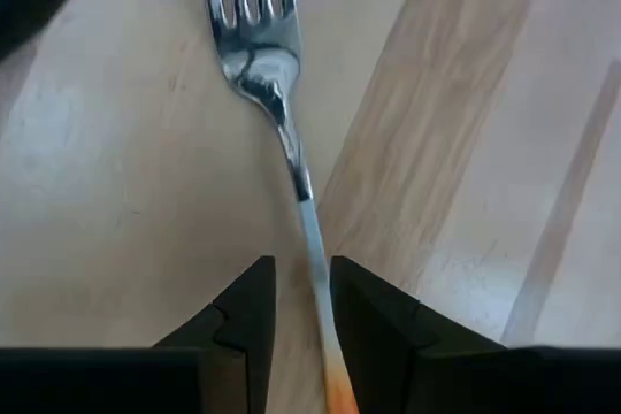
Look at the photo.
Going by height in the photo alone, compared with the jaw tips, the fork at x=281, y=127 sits higher.
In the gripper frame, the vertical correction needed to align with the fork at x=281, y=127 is 0.041 metres up.
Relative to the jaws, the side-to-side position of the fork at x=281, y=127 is 0.007 metres to the left.
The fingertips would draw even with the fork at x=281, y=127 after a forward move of 0.015 metres.
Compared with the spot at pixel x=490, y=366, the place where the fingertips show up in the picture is higher.
